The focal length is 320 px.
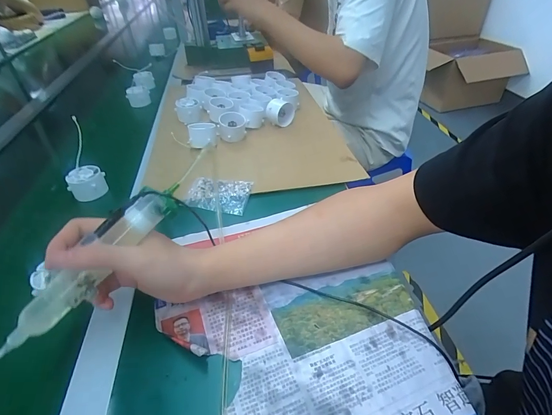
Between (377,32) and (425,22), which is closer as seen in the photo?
(377,32)

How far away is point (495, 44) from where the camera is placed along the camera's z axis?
2230mm

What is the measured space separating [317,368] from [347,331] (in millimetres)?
49

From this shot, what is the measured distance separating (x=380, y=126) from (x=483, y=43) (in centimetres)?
187.6

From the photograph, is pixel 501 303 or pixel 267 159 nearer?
pixel 267 159

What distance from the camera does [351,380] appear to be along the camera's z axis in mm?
286

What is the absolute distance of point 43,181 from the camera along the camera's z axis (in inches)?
54.73

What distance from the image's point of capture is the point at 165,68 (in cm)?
119.6

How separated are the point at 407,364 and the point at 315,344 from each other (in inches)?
3.34

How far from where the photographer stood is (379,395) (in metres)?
0.276

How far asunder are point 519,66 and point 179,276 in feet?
8.909

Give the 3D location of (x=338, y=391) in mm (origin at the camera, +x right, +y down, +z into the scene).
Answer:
(54, 159, 279)

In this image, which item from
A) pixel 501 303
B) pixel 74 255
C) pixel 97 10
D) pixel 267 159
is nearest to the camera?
pixel 74 255

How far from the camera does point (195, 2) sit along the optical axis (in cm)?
96.6

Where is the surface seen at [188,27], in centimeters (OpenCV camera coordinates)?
(-30.8, -63.1, 113.1)

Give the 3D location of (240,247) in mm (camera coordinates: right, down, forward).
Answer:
(-37, 41, 334)

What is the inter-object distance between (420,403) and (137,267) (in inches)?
10.46

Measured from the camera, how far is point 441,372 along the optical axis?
0.290m

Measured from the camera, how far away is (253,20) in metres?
0.944

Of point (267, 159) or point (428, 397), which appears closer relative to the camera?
point (428, 397)

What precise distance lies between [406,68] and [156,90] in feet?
2.340

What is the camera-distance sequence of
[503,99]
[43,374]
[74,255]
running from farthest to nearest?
[503,99] > [43,374] > [74,255]

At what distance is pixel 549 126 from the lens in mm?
236
